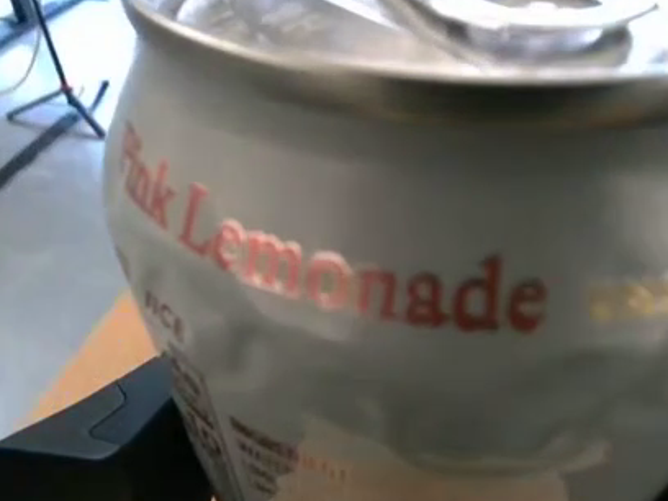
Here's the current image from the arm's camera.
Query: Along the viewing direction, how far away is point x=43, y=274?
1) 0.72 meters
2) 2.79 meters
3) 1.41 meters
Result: 3)
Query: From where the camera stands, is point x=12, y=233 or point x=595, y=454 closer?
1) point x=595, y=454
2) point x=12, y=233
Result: 1)
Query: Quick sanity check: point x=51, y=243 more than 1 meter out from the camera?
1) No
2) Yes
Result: 2)
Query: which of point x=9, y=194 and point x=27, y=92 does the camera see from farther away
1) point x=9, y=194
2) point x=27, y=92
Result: 2)
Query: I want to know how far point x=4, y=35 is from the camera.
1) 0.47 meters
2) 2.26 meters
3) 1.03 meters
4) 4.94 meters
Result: 2)
